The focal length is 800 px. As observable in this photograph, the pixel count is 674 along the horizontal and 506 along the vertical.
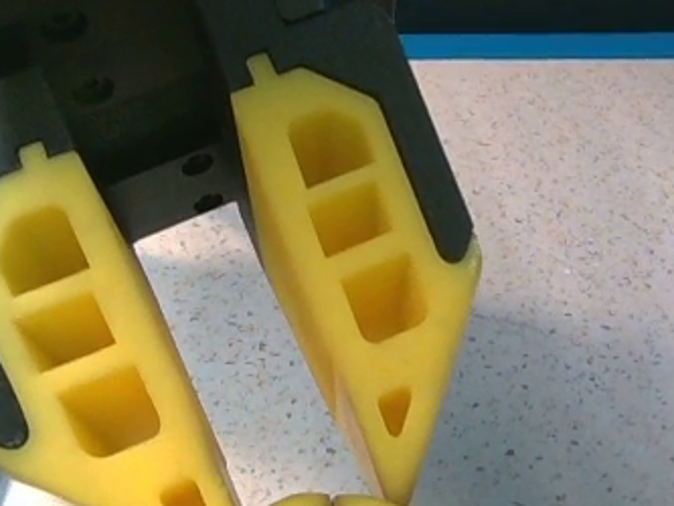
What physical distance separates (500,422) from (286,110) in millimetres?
262

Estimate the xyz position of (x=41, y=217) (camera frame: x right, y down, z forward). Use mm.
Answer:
(-40, -5, 106)

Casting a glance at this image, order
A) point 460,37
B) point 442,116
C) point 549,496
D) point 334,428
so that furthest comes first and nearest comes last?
1. point 460,37
2. point 442,116
3. point 334,428
4. point 549,496

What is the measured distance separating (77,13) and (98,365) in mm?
53

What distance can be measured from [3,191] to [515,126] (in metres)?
0.480

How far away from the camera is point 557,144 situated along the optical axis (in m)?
0.529

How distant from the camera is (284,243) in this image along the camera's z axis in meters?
0.111

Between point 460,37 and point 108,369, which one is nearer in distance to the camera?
point 108,369

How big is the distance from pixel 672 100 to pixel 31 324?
0.575m

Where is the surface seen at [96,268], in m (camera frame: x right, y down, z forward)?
(-0.032, 0.002, 0.104)

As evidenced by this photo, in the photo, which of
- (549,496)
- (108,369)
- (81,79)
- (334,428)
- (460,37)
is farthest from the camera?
(460,37)

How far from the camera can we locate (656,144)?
1.752 ft

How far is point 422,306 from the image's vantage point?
0.111 meters

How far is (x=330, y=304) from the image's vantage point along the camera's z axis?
10.7 centimetres

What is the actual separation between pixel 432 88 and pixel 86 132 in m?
0.484

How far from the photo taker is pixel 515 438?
13.28 inches

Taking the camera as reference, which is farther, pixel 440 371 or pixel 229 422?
pixel 229 422

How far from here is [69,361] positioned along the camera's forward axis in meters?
0.110

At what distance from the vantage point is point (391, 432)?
0.355ft

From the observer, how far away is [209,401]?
0.349 m

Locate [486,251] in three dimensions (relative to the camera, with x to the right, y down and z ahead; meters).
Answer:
(0.082, -0.001, 0.438)

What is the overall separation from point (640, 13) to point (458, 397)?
19.09 inches

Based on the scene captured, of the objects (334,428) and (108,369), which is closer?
(108,369)
